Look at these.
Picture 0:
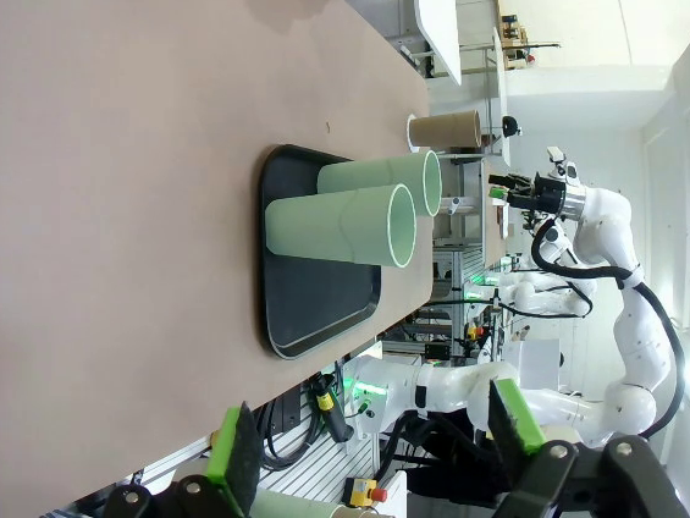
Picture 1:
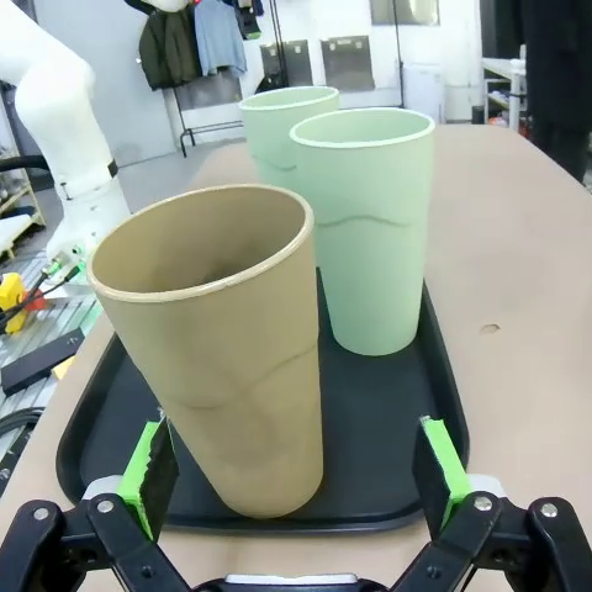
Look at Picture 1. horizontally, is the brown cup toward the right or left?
left
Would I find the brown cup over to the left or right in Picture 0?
right
